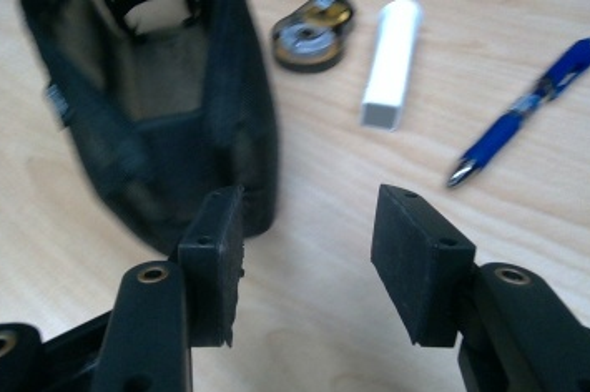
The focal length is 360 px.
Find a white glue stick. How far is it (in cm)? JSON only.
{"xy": [394, 30], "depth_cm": 21.1}
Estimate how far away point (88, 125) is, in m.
0.130
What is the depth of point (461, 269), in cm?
7.3
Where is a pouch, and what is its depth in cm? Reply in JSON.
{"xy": [160, 93], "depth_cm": 23.2}
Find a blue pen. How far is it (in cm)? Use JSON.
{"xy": [574, 62], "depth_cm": 20.2}
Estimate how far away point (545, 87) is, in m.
0.197
